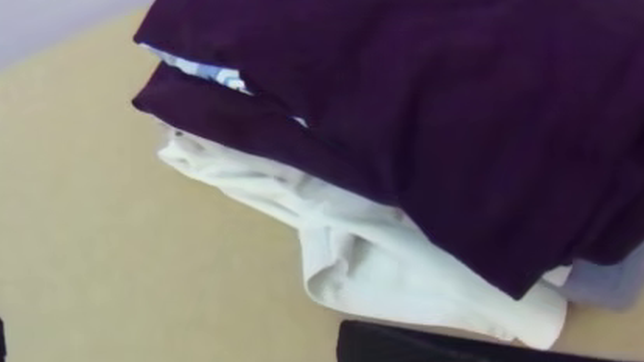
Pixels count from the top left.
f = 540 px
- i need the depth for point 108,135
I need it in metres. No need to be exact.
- Roughly 0.42 metres
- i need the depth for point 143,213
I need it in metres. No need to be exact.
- Roughly 0.39 metres
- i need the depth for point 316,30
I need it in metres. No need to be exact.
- Roughly 0.27 metres
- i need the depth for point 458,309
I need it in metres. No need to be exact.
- Roughly 0.31 metres
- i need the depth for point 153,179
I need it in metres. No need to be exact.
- Roughly 0.40 metres
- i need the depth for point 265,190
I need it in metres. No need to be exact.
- Roughly 0.36 metres
